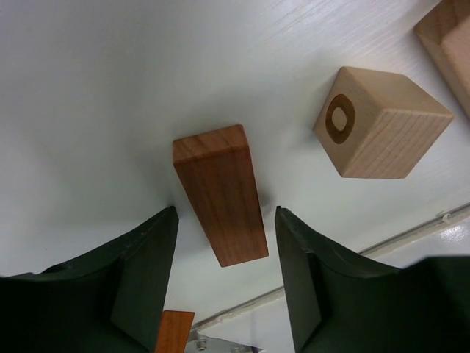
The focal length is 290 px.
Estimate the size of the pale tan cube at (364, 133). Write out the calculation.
Real span ≈ 4.5 cm
Edges: (336, 168), (409, 79)
Span in the image = √((409 − 336)² + (168 − 79)²) = 115 px
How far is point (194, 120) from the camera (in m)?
0.11
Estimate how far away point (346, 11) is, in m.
0.09
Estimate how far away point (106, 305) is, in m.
0.07
